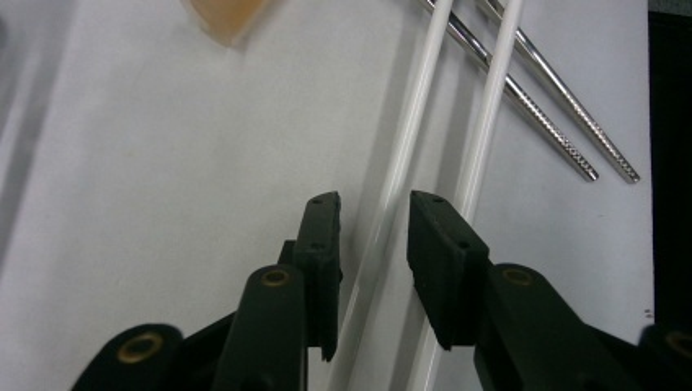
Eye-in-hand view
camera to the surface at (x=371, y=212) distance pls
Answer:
Approximately 12.4 cm
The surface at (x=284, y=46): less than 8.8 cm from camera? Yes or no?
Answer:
No
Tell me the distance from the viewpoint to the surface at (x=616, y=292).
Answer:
Approximately 12.1 cm
